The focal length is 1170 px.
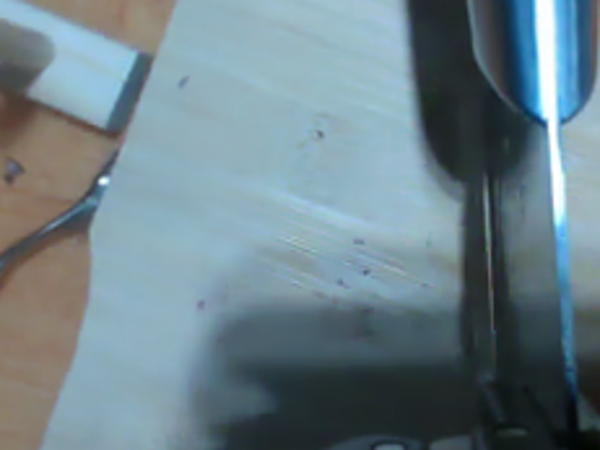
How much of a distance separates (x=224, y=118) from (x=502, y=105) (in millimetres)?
60

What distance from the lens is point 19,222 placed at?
27.5cm

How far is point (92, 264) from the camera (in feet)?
0.85

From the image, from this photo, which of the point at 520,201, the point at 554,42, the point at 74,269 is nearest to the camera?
the point at 554,42

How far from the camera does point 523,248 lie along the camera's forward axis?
0.820ft

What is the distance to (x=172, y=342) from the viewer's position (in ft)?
0.84

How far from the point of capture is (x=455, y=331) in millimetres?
252

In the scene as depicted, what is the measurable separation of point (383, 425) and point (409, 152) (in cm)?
5.8

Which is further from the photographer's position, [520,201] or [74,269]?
[74,269]

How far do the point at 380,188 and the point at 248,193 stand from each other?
0.094ft

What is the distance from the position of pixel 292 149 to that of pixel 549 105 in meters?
0.08

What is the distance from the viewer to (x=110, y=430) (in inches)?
10.20

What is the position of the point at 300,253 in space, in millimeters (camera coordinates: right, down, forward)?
(0, 6, 254)

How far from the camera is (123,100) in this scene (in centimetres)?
26.8

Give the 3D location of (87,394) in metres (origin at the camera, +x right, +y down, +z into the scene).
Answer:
(-0.046, 0.036, 0.259)

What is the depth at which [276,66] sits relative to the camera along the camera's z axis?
255 millimetres

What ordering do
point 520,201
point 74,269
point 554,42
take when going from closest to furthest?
point 554,42 < point 520,201 < point 74,269

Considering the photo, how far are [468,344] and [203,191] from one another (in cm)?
6.6

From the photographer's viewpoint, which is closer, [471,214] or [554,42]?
[554,42]

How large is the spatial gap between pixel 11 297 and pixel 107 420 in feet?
0.13

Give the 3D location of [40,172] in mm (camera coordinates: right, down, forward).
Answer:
(-60, -12, 274)

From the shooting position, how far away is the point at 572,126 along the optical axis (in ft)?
0.83
